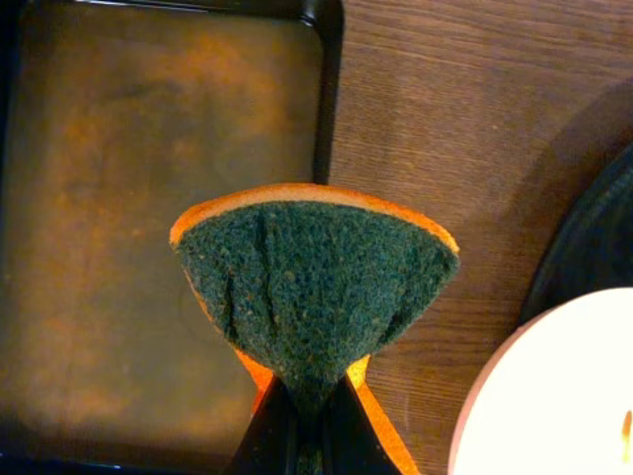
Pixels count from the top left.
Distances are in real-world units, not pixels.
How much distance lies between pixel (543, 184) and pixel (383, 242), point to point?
7.9in
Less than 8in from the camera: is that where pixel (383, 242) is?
yes
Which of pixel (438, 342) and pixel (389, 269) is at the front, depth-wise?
pixel (389, 269)
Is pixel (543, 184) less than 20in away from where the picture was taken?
yes
